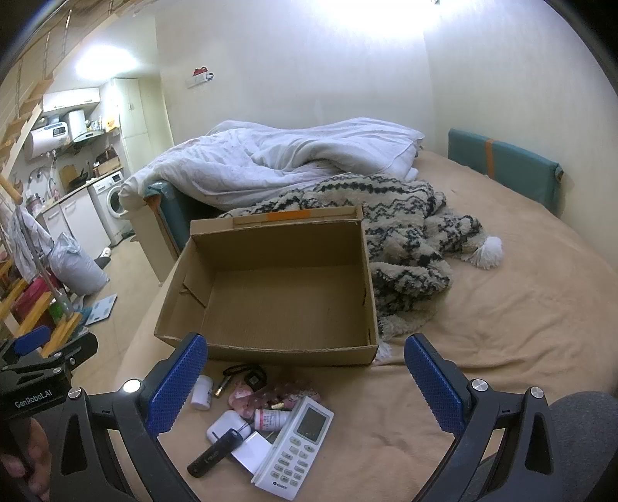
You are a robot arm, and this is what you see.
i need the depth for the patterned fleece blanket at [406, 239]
Roughly 379 millimetres
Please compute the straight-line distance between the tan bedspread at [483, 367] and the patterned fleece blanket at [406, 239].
Roughly 242 millimetres
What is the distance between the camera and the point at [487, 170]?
Roughly 955 millimetres
